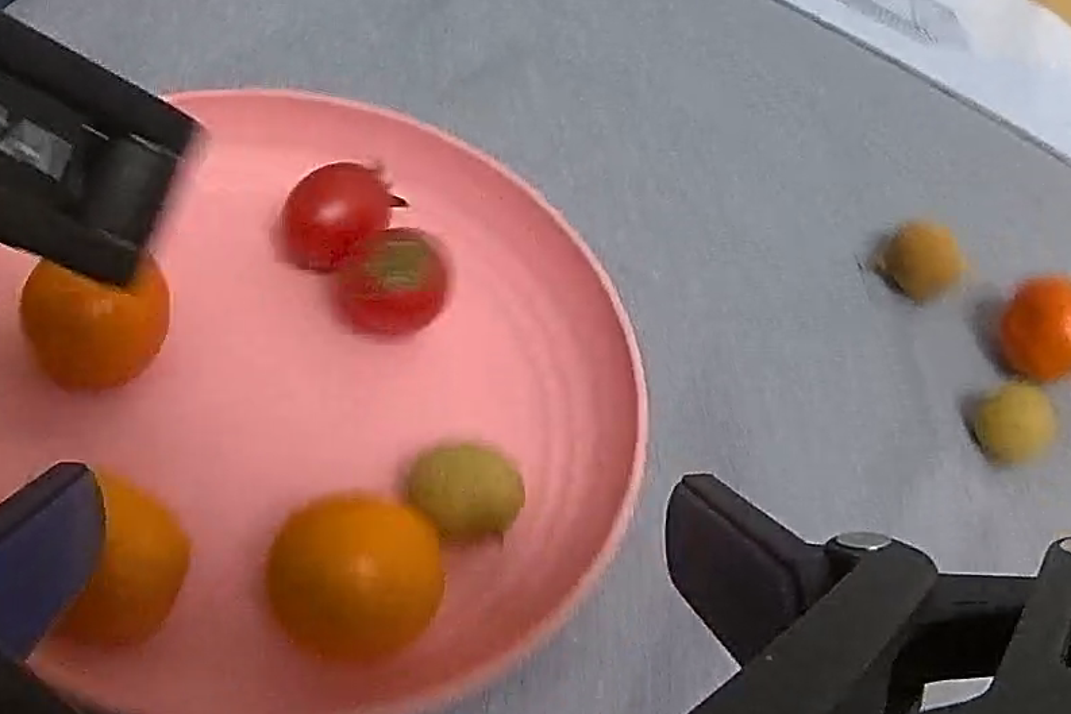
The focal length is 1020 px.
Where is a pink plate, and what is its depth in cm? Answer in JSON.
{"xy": [264, 404], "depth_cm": 26.7}
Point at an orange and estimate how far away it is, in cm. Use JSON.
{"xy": [354, 563], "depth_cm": 20.9}
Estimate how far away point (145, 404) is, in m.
0.262
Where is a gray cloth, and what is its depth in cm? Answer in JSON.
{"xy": [729, 154], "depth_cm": 37.5}
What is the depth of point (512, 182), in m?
0.305
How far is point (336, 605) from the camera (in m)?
0.208
